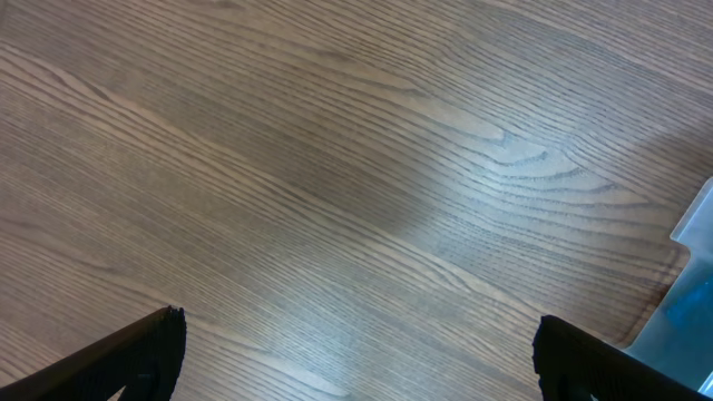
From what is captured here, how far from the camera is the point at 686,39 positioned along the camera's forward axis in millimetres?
281

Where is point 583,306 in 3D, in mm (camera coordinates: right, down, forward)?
(198, 93, 317)

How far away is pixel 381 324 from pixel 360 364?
4.7 centimetres

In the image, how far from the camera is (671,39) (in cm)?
28.2

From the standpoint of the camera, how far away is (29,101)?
35.1cm

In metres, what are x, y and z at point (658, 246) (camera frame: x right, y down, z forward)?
(0.254, 0.038, 0.303)

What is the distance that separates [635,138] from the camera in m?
0.29

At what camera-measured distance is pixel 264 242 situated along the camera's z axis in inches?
13.50

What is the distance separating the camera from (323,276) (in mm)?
341

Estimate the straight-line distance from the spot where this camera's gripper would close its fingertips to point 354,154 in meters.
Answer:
0.24

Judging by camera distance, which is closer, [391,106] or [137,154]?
[391,106]

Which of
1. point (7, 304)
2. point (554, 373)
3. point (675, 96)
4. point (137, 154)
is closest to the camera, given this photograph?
point (554, 373)

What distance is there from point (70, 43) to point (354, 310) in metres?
0.37

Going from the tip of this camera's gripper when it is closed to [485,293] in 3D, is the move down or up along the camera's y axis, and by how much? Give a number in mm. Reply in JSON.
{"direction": "down", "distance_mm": 49}

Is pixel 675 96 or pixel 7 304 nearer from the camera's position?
pixel 675 96

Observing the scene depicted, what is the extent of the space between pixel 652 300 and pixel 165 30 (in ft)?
1.62

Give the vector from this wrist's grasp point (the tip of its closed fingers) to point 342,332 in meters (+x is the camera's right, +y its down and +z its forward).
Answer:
(-0.015, 0.092, 0.251)

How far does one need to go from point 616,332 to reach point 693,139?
17.3cm

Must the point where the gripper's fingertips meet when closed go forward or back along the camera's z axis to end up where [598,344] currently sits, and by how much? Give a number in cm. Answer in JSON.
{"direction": "back", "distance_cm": 2.1}

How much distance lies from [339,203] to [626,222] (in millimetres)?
247

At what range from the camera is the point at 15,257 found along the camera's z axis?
0.38 metres

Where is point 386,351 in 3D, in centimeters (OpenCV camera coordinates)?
(2.6, 14.3, 34.4)

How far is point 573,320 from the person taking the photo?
319mm

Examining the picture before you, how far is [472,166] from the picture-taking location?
31.2 centimetres

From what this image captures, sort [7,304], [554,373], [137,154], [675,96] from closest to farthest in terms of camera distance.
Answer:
1. [554,373]
2. [675,96]
3. [137,154]
4. [7,304]

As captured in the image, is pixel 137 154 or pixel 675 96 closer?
pixel 675 96

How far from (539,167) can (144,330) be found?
308 millimetres
